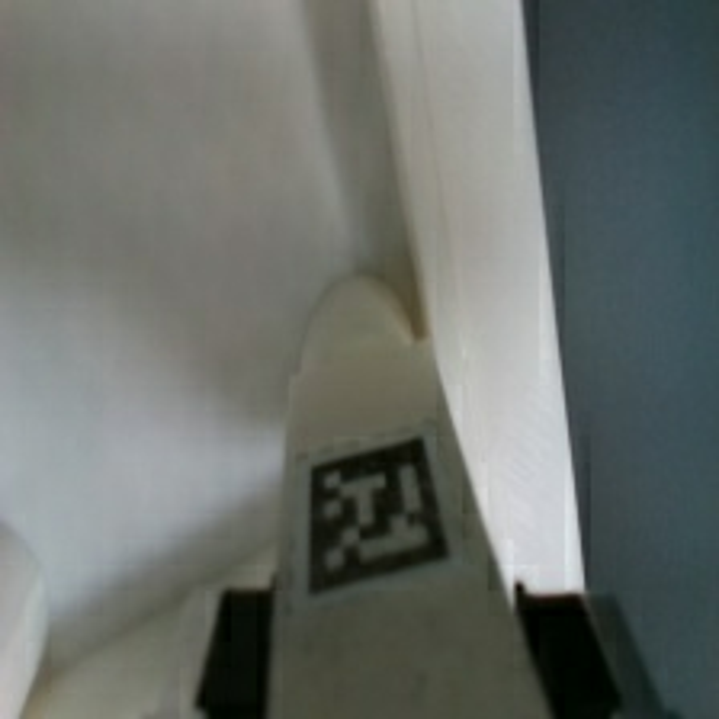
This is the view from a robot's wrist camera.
Prompt: What is the distance between the camera and pixel [515, 261]?
Response: 10.8 centimeters from the camera.

Prompt: From this vantage point, how far off is pixel [88, 489]?
Response: That's 13.9 centimeters.

Prompt: Quick one: depth of the leg near [380, 418]?
Response: Approximately 8.6 centimeters.

Prompt: i need the depth for pixel [479, 380]
Response: The camera is 11.3 centimeters from pixel [479, 380].

Prompt: Kindly provide the distance between the leg near [380, 418] and pixel [20, 531].
Response: Just about 11.4 centimeters.

Prompt: Pixel [17, 264] is how far from the camera?
Response: Roughly 12.5 centimeters from the viewpoint.

Prompt: What distance separates pixel [20, 531] from the camera?
Response: I'd estimate 14.0 centimeters.

